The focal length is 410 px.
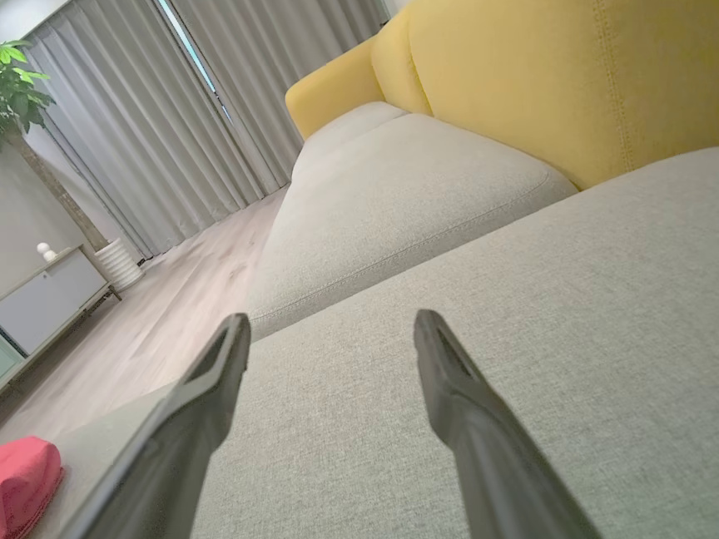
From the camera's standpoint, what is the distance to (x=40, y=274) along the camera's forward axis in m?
2.269

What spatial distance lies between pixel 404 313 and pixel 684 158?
32.4 centimetres

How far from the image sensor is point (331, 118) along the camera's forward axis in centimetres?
267.4

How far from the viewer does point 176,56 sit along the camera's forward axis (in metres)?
3.217

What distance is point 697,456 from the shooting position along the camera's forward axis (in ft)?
0.576

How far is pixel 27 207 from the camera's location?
2789 mm

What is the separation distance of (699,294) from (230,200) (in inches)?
147.44

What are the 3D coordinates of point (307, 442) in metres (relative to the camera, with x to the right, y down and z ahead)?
(-0.035, 0.118, 0.272)

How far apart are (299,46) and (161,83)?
45.72 inches

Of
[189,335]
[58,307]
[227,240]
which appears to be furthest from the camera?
[227,240]

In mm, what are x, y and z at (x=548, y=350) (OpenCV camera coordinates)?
(115, 50, 257)

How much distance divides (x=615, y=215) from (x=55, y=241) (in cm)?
354.7

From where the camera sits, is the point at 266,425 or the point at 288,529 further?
the point at 266,425

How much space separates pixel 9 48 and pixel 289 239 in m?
3.152

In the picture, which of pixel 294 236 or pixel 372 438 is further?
pixel 294 236

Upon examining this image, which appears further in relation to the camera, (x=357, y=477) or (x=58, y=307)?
(x=58, y=307)

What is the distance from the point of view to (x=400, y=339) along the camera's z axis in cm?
33.0

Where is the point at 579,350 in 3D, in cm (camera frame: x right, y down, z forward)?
(12.9, 4.8, 24.8)

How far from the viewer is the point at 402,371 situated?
295 mm

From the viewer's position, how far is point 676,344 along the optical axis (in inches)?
8.88

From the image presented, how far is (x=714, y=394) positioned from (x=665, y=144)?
0.431m

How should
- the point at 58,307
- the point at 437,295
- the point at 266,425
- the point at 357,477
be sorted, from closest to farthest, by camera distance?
the point at 357,477
the point at 266,425
the point at 437,295
the point at 58,307

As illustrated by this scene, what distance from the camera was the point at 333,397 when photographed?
0.300 meters
